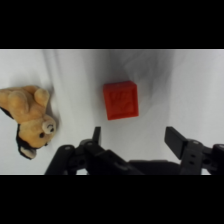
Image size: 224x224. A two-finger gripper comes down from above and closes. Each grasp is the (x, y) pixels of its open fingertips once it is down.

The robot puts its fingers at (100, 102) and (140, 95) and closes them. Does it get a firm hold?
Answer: Yes

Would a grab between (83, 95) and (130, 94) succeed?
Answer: No

